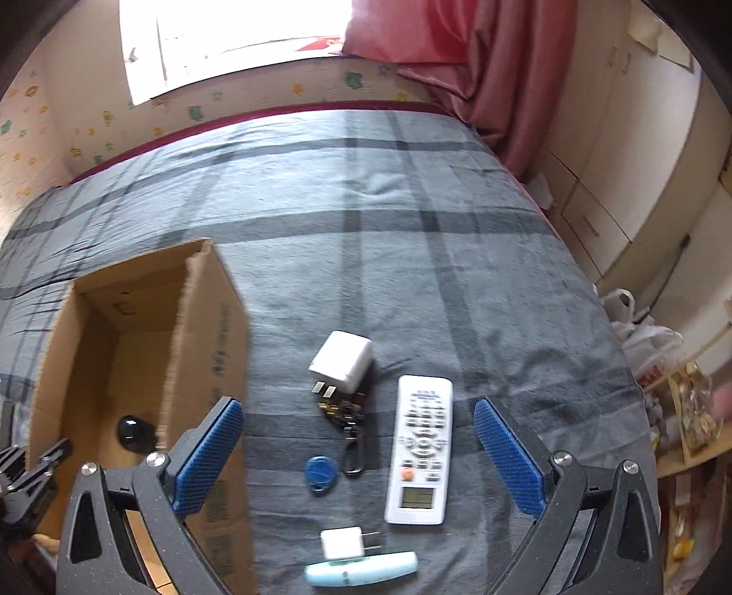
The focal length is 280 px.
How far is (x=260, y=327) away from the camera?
11.60 inches

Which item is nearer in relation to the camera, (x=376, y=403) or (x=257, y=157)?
(x=376, y=403)

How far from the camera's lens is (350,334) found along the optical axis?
0.27 meters

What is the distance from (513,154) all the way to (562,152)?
241mm

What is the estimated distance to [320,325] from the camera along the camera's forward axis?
0.30 metres

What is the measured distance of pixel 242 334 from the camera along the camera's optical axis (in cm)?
26.1

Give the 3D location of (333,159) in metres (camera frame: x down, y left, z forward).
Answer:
(-0.325, 0.058, 0.513)

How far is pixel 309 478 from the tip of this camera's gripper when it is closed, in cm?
13.4

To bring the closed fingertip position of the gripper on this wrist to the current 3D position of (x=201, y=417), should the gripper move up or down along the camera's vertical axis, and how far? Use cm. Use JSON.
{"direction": "down", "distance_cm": 2.9}

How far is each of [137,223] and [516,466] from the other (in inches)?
26.56

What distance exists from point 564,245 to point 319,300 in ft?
1.36

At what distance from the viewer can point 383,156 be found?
525mm

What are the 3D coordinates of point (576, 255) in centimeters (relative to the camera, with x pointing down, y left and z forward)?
(-25.5, -88.3, 89.0)

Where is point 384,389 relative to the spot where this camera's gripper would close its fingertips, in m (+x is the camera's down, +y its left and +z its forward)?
(0.032, -0.021, 0.129)

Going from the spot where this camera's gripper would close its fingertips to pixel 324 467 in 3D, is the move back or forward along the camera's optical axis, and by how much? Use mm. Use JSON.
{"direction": "forward", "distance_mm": 85}

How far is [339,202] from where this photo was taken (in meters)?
0.42

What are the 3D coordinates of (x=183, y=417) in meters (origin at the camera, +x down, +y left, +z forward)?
(0.060, 0.106, 0.137)

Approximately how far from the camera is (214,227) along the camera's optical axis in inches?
15.63

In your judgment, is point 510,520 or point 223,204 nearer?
point 510,520

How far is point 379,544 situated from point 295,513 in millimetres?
76

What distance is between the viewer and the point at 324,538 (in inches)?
6.52

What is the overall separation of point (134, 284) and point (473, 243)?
0.43 meters

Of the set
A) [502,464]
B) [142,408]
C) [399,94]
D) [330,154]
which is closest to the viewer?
[502,464]

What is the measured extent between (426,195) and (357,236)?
0.17m

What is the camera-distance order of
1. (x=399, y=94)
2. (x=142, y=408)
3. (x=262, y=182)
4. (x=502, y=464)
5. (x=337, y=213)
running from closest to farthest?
1. (x=502, y=464)
2. (x=142, y=408)
3. (x=337, y=213)
4. (x=262, y=182)
5. (x=399, y=94)

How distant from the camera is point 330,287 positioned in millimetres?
328

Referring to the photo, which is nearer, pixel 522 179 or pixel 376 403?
pixel 376 403
